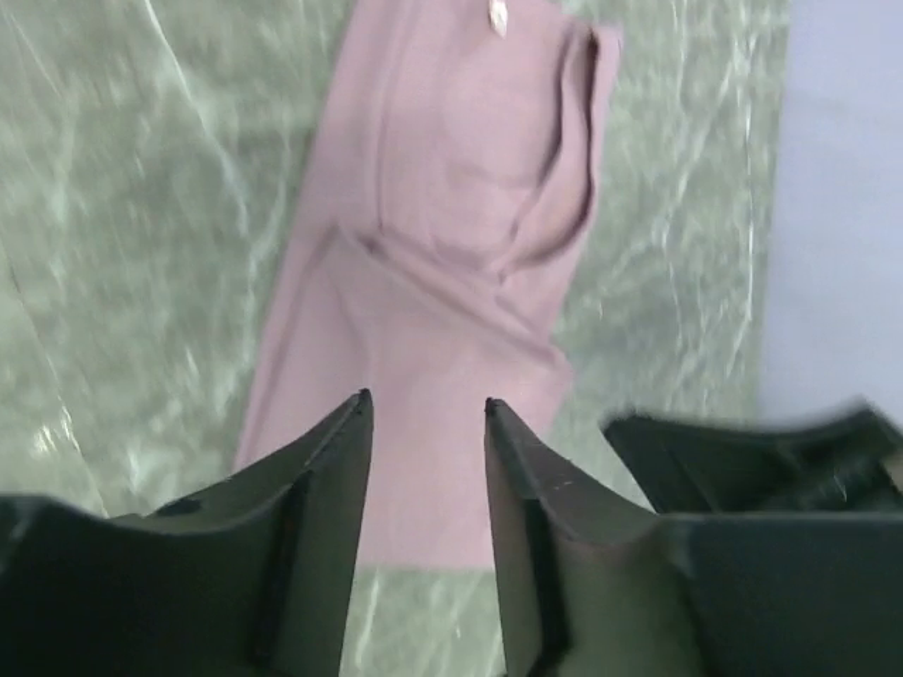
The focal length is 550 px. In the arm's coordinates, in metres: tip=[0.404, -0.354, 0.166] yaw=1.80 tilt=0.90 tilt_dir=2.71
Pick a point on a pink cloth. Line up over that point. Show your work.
Pink cloth: pixel (446, 212)
Going straight down, the gripper lands at: (249, 323)
Gap right in the picture ≈ 0.114 m
Gap up in the picture ≈ 0.053 m
Picture right, in the arm's axes = (cos(yaw), sin(yaw)) = (cos(1.80), sin(1.80)) = (-0.227, 0.974)
Picture up, in the arm's axes = (-sin(yaw), cos(yaw)) = (-0.974, -0.227)
Move = gap right * picture right + gap up * picture up = 0.114 * (-0.227, 0.974) + 0.053 * (-0.974, -0.227) = (-0.077, 0.099) m
Target = tip + move = (0.404, -0.354) + (-0.077, 0.099) = (0.327, -0.255) m
Length of the move = sqrt((-0.077)^2 + 0.099^2) = 0.125 m
Already lined up (within 0.02 m)? 0.125 >= 0.02, so no
